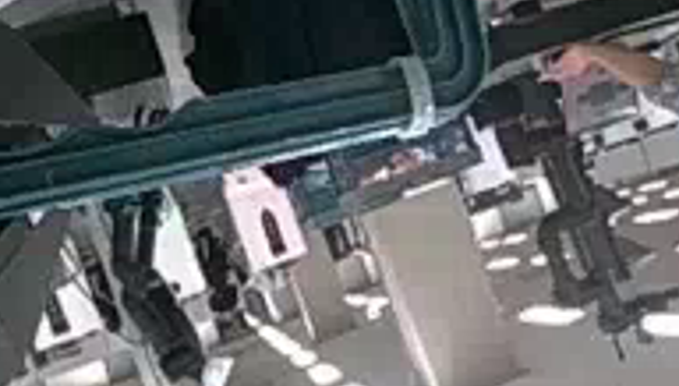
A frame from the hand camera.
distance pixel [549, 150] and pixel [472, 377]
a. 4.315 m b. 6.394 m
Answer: a.
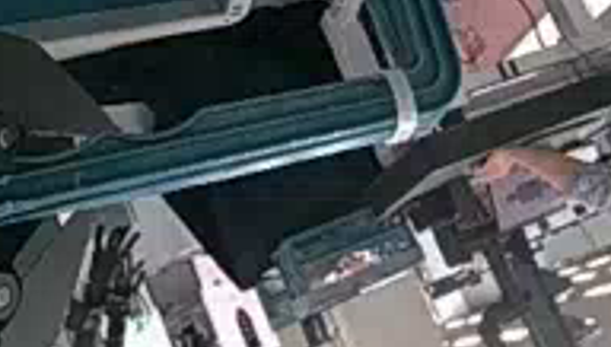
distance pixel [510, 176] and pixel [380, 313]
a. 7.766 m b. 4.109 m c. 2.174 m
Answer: b.
